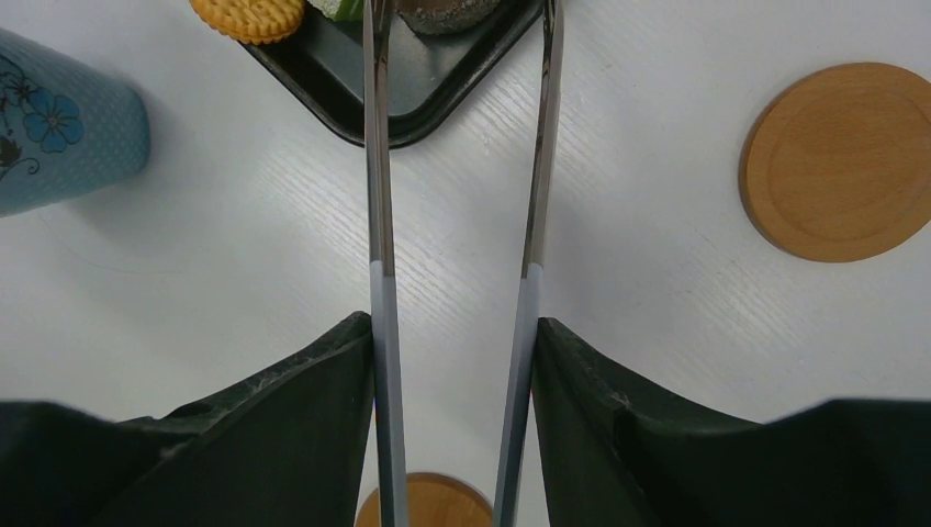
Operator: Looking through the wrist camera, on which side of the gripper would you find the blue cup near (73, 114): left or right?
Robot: Left.
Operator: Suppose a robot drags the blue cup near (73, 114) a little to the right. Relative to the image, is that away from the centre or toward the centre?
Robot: Toward the centre.
